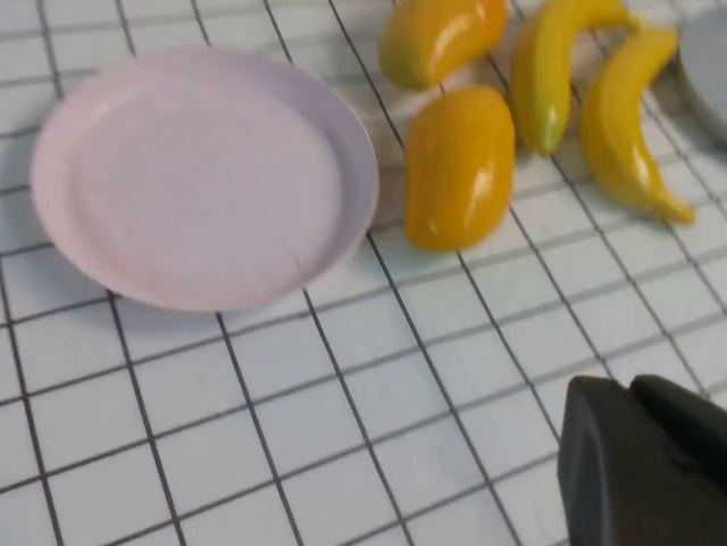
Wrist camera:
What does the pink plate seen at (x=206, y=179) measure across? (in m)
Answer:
0.18 m
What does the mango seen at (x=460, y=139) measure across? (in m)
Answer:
0.06 m
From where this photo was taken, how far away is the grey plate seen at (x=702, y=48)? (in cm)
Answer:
51 cm
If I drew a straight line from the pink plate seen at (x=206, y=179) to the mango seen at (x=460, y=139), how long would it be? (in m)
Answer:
0.14 m
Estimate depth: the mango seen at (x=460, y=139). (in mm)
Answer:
373 mm
